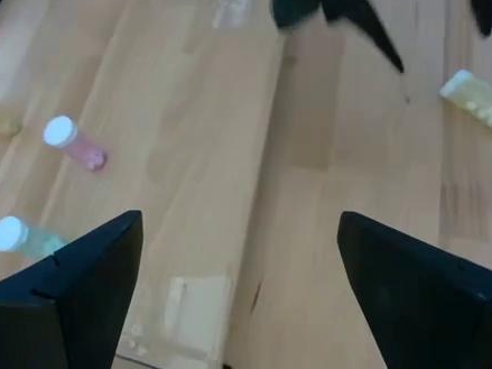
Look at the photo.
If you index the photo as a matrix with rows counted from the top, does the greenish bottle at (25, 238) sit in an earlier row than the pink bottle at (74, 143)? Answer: No.
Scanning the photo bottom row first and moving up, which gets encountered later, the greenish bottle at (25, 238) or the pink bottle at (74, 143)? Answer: The pink bottle.
